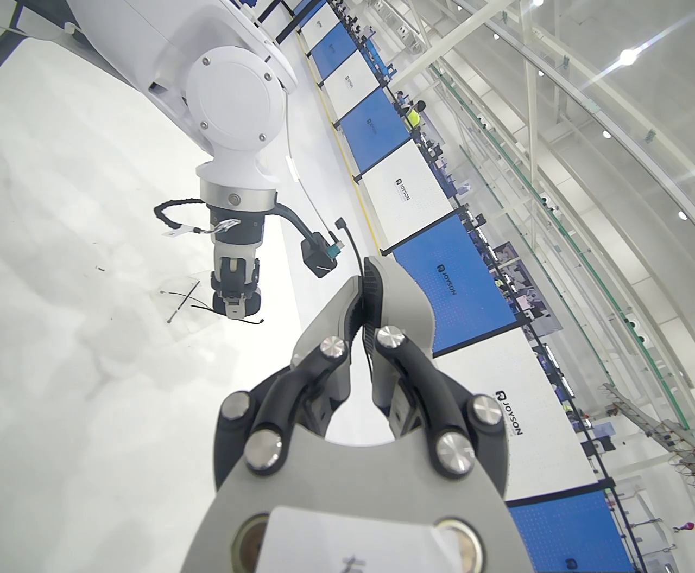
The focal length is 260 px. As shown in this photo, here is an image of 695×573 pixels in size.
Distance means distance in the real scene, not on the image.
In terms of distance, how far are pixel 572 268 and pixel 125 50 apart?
19.549ft

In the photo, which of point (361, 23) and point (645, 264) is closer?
point (645, 264)

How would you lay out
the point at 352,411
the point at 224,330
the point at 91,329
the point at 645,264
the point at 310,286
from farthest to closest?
the point at 645,264 > the point at 310,286 > the point at 352,411 > the point at 224,330 > the point at 91,329

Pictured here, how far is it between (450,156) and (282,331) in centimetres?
588.1

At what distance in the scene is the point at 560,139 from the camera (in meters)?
4.666

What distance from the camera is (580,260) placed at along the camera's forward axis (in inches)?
176.60

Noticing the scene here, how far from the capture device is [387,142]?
13.849 feet

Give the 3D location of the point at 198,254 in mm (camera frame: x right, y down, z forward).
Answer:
(-311, -48, 506)

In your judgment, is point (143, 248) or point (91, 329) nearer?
point (91, 329)

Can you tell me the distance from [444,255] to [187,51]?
331.6cm

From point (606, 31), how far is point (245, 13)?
539.1 cm

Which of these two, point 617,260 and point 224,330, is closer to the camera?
point 224,330

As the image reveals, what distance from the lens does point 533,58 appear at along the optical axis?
3.942 m

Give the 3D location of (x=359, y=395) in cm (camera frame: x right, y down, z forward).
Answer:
(4.2, 87.3, 191.7)

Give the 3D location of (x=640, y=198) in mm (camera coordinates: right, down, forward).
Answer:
(4442, -1252, 3791)

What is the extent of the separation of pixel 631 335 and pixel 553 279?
1.410m

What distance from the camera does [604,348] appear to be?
13.508 ft

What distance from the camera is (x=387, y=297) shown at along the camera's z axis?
106 millimetres

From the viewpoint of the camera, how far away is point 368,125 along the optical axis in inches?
178.06

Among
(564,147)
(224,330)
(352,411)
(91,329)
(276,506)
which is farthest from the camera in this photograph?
(564,147)

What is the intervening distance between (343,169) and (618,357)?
5.462m

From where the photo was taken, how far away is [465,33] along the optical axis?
4072mm

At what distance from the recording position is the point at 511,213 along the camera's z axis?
5.084 metres
